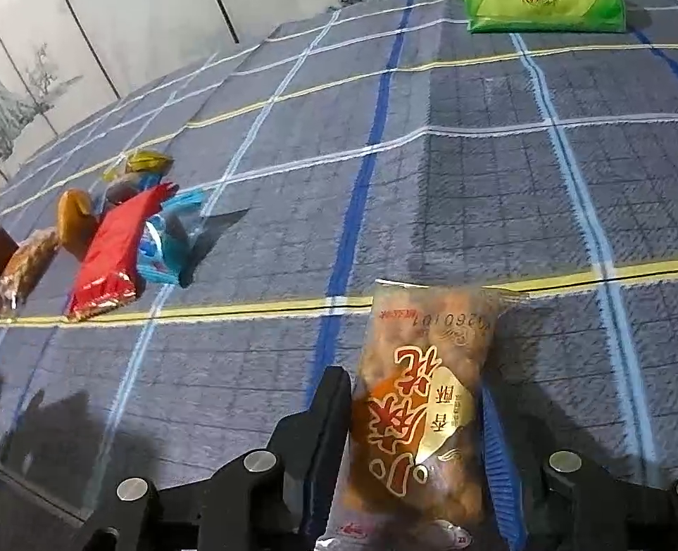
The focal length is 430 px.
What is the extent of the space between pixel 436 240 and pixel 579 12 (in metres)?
0.249

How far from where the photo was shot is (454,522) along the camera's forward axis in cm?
8.9

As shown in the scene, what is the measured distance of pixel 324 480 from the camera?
0.083 m

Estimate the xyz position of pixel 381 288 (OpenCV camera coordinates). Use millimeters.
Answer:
(13, 4, 136)

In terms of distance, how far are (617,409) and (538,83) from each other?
0.210 metres

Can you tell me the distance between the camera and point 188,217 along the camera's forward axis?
0.265m

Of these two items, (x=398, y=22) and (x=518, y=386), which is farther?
(x=398, y=22)

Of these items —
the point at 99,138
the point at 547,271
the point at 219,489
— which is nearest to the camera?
the point at 219,489

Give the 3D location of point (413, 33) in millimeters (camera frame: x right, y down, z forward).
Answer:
(63, -227, 357)

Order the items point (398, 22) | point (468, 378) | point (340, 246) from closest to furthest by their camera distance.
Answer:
point (468, 378) < point (340, 246) < point (398, 22)

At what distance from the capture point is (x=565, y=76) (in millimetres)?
228

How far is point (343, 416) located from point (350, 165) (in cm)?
16.2

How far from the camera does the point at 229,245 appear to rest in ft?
0.740

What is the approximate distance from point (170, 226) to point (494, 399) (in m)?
0.186

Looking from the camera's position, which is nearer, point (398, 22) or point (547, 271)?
point (547, 271)

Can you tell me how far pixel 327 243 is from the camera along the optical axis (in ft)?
0.649

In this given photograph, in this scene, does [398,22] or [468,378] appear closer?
[468,378]

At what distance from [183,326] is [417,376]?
5.06 inches

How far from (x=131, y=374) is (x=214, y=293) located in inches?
2.32

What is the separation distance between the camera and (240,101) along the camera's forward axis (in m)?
0.378

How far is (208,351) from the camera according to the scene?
18.1cm

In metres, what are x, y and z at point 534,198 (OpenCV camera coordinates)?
(0.083, -0.033, 0.171)

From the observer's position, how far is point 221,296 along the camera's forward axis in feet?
0.660
